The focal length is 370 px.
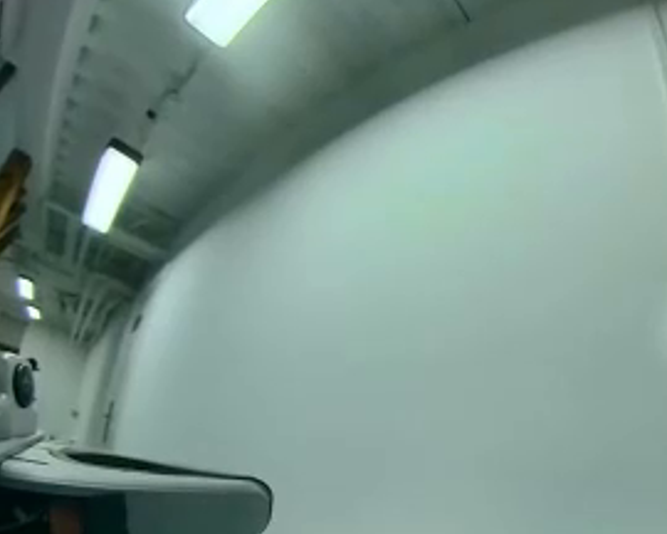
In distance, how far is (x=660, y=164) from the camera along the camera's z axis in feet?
1.351

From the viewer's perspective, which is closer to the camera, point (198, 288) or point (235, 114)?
point (198, 288)

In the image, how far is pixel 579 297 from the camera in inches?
16.27

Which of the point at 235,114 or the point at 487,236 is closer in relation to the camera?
the point at 487,236

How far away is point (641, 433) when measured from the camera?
0.881 feet

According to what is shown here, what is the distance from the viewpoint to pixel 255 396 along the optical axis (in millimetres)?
936

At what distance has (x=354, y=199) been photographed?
1.032 meters

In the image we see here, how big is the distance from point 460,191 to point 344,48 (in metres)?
1.117

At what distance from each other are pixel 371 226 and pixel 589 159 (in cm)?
49.6

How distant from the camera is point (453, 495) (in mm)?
414

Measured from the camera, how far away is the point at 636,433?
10.74 inches

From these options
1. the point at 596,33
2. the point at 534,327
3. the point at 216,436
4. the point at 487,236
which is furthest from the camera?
the point at 216,436

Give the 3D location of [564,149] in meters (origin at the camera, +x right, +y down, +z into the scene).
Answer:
(0.375, -0.228, 0.573)

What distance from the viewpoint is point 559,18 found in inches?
33.10

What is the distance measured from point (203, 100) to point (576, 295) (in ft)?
6.834

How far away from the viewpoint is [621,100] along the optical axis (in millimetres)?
535

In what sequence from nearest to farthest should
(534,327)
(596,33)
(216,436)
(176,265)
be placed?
1. (534,327)
2. (596,33)
3. (216,436)
4. (176,265)

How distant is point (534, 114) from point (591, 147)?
0.185 meters

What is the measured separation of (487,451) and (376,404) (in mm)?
233

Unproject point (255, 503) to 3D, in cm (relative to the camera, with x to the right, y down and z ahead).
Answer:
(-3.6, 8.5, 13.3)

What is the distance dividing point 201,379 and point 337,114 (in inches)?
42.00

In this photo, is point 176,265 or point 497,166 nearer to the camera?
point 497,166

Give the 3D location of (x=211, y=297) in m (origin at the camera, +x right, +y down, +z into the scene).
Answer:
(-0.475, 0.107, 1.561)
